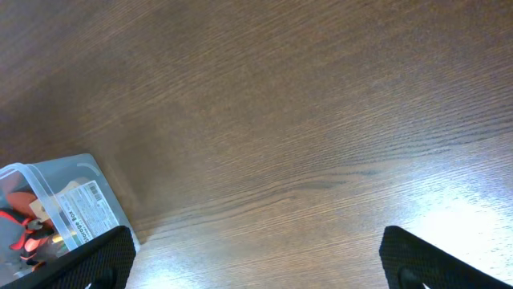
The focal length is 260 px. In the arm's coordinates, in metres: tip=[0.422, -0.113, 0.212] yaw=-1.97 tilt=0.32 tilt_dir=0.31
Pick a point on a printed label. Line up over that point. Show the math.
Printed label: pixel (86, 209)
Going straight down, the gripper lands at: (294, 138)
Gap right in the image ≈ -0.249 m
Gap up in the image ≈ -0.089 m
Image right, in the arm's axes = (cos(yaw), sin(yaw)) = (cos(-1.97), sin(-1.97)) = (-0.389, -0.921)
Image up, in the arm's axes = (-sin(yaw), cos(yaw)) = (0.921, -0.389)
Move = gap right × image right + gap up × image up = -0.249 × (-0.389, -0.921) + (-0.089) × (0.921, -0.389) = (0.015, 0.264) m
Target = tip + move = (0.422, -0.113) + (0.015, 0.264) = (0.437, 0.151) m
Length of the move = √(0.015² + 0.264²) = 0.264 m
Lined up already (within 0.02 m)? 0.264 ≥ 0.02, so no
